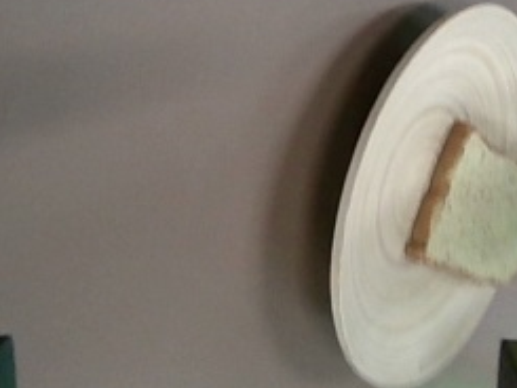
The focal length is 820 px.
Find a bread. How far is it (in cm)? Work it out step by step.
Position in the image: (477, 222)
Edge pixels: (457, 275), (502, 156)
Size in the image = √((502 - 457)² + (275 - 156)²) = 127 px
True size ≈ 10.5 cm
Depth = focal length × true size / size in the image = 820 × 10.5 / 127 = 67.8 cm
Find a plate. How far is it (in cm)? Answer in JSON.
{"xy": [408, 317], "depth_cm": 66.8}
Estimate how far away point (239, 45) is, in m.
0.467
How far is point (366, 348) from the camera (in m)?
0.603
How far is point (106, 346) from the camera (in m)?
0.435
